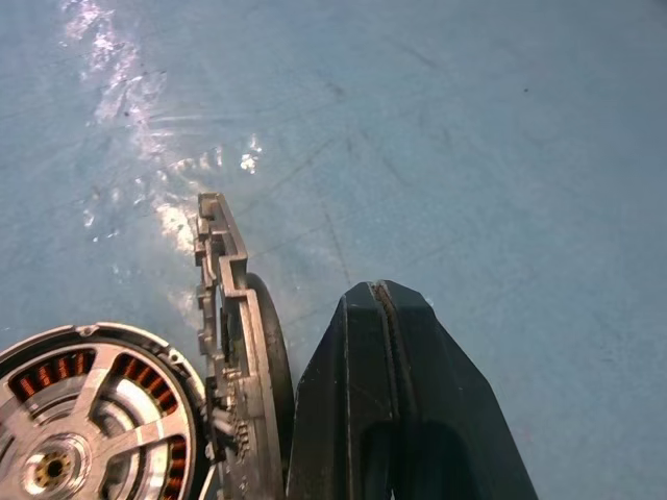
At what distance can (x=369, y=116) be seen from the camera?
0.250 meters

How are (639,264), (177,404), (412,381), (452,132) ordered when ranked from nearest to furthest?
1. (412,381)
2. (177,404)
3. (639,264)
4. (452,132)

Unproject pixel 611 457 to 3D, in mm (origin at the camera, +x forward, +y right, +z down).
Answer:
(173, 116, 86)

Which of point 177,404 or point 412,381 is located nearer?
point 412,381

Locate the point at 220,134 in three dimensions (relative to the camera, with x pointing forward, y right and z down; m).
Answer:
(0.237, -0.066, -0.068)

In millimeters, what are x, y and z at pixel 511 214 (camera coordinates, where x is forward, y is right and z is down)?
(225, 97, -21)

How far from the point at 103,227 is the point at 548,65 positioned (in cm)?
29.5

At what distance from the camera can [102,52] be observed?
263mm

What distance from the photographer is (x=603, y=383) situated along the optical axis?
186mm

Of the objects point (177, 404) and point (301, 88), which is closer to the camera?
point (177, 404)

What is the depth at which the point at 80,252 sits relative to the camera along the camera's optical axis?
20.2 centimetres

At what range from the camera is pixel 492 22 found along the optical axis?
0.964ft

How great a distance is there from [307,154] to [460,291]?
0.112m

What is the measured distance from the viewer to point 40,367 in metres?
0.150

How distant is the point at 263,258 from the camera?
206mm

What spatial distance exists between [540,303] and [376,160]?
0.375ft

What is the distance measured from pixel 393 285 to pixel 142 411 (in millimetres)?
114

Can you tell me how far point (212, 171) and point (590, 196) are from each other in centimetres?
21.3

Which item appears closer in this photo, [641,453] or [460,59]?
[641,453]

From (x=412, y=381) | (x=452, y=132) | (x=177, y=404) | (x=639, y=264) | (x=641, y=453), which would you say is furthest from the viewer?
(x=452, y=132)

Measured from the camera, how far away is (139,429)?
0.143m

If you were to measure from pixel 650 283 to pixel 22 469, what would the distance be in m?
0.282

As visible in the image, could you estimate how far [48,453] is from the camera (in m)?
0.138
